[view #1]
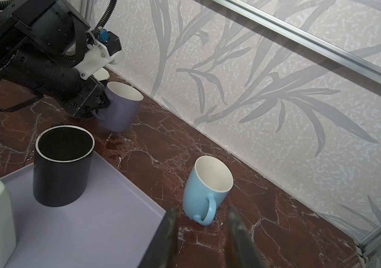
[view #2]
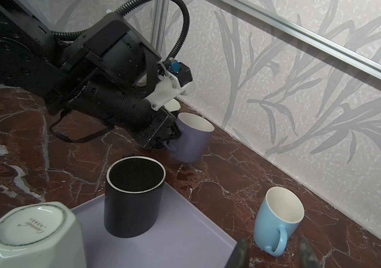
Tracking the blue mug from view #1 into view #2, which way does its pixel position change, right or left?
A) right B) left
A)
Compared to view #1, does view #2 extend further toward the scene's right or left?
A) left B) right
A)
